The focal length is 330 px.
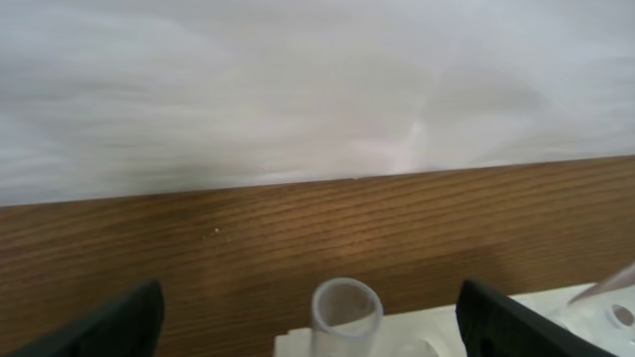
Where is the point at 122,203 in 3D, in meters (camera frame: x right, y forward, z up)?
(-0.145, 0.243, -0.018)

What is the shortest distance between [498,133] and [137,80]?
0.282 meters

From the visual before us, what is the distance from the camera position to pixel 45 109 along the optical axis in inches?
7.33

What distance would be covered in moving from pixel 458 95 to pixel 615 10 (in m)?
0.108

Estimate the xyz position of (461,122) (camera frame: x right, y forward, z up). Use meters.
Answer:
(0.117, 0.272, 0.045)

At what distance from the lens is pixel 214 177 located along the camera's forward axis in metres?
0.255

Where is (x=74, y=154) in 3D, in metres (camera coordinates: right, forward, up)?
(-0.159, 0.213, 0.016)

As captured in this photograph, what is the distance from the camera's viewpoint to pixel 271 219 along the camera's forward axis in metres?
0.250

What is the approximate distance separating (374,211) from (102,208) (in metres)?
0.205

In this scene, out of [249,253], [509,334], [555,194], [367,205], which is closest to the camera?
[509,334]

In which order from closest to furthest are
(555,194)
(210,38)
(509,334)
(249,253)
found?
1. (509,334)
2. (210,38)
3. (249,253)
4. (555,194)

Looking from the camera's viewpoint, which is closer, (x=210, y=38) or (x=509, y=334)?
(x=509, y=334)

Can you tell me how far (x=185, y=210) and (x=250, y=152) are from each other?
0.065 metres

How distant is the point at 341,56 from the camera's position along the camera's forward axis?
0.203 m

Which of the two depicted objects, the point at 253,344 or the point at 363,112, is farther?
the point at 363,112

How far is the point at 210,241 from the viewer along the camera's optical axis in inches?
9.08

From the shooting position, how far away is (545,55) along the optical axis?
23.9cm

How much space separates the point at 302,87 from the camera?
213mm

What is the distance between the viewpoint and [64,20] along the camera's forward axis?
0.156m

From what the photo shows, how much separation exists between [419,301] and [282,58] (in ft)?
0.582

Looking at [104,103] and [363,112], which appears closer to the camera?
[104,103]

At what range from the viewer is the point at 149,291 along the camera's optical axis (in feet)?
0.290

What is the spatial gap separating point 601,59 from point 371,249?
0.743 feet
